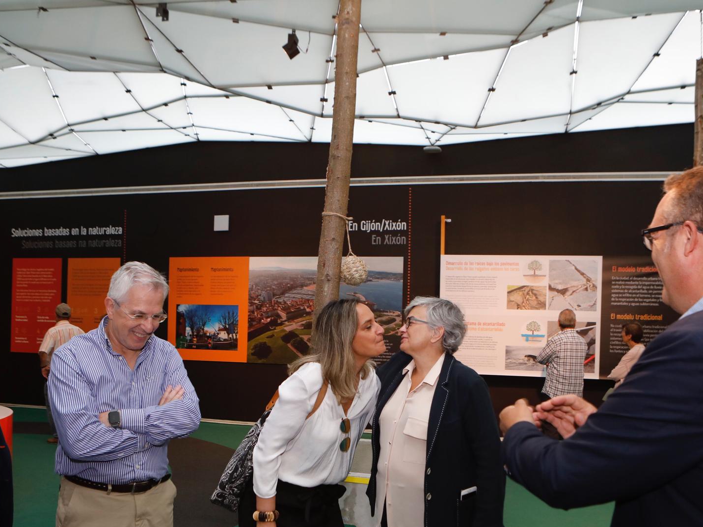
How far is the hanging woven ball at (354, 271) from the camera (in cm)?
395.5
